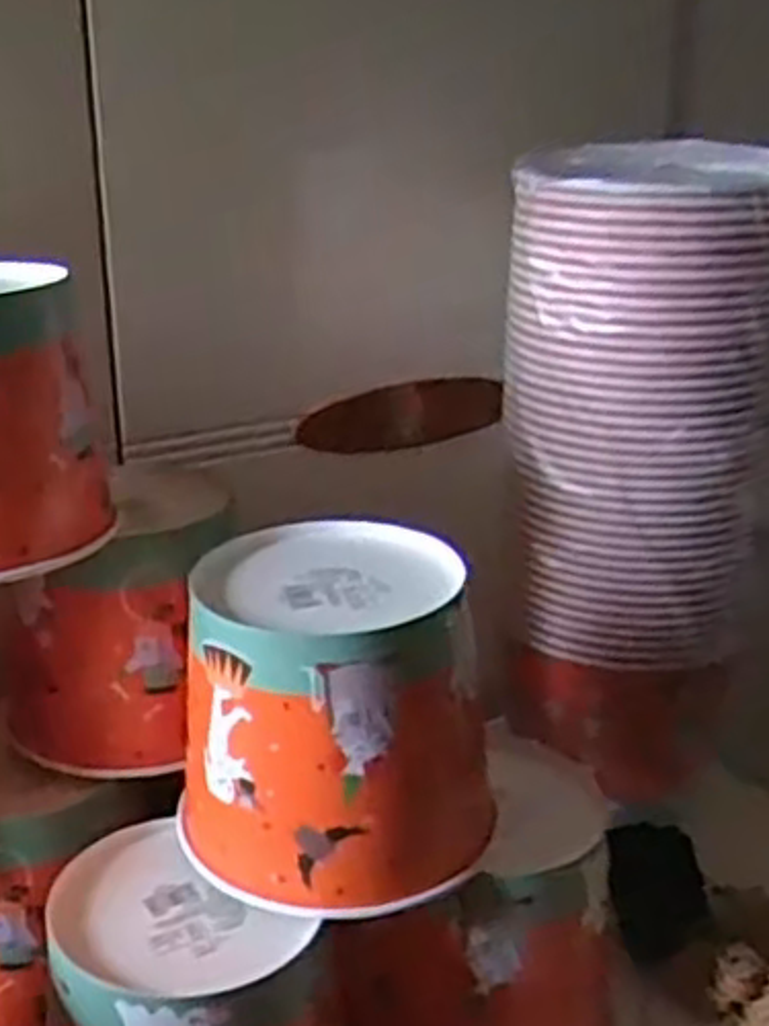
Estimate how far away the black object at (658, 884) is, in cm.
73.7
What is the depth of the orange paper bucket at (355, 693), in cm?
56.8
